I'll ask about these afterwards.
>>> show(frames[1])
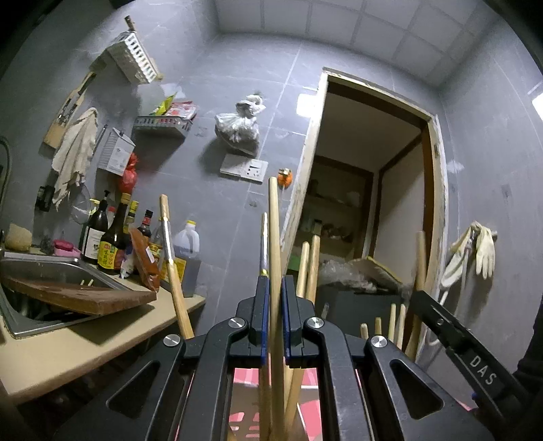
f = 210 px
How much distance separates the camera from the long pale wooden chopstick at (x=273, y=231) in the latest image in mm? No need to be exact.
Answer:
about 151 millimetres
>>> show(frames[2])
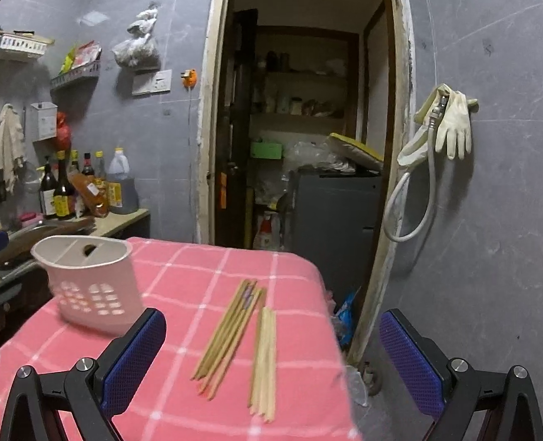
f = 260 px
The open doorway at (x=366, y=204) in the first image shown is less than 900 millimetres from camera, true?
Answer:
nope
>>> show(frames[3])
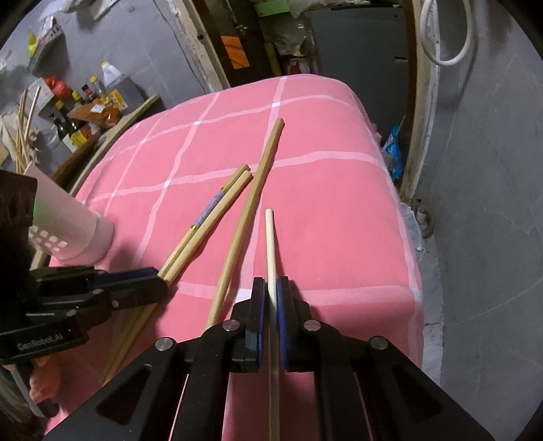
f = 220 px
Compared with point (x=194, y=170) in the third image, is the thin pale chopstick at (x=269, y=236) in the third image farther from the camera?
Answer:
nope
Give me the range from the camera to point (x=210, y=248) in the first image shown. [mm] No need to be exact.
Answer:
about 730 millimetres
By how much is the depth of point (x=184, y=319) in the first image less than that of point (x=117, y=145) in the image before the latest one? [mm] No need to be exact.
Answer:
774 millimetres
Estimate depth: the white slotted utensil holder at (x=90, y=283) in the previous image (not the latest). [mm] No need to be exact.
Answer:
about 258 millimetres
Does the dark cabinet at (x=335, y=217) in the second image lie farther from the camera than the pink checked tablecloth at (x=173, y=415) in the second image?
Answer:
yep
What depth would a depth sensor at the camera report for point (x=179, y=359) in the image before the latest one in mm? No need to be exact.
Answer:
about 276 millimetres
